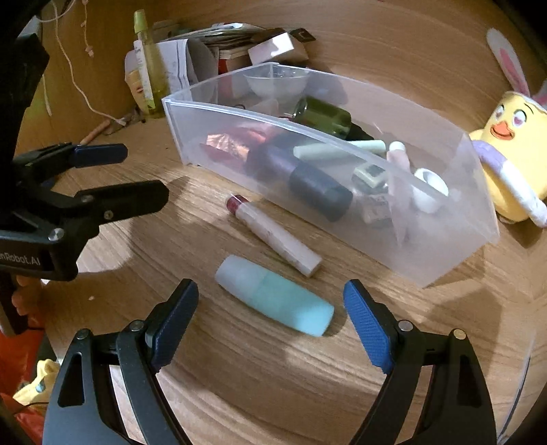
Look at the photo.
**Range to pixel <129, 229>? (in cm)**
I'd estimate 15.7cm.

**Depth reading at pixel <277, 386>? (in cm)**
Maybe 9.0cm.

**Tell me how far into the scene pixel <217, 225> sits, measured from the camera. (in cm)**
Its depth is about 15.6cm.

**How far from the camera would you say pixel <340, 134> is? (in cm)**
It's about 18.1cm away.

